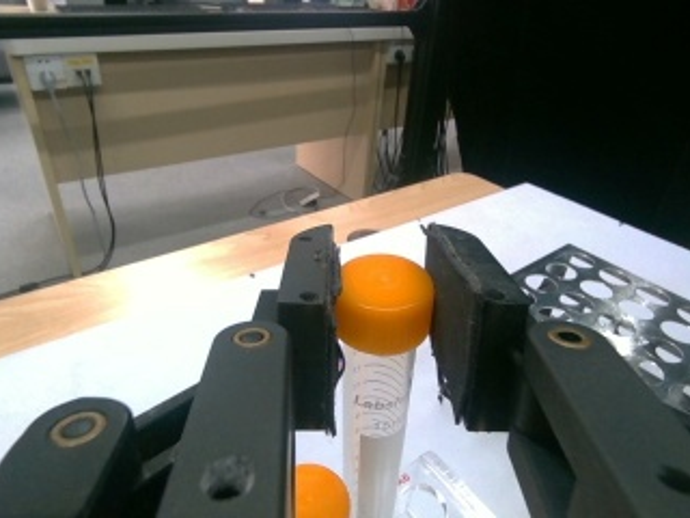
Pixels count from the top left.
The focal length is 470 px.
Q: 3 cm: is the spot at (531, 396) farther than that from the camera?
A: Yes
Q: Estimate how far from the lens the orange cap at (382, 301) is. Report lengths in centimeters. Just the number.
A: 9
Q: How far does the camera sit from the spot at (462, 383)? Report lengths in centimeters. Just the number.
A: 8
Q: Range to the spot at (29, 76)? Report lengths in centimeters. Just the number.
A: 118
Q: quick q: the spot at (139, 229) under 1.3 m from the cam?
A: No
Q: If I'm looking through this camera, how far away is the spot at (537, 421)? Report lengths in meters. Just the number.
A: 0.07
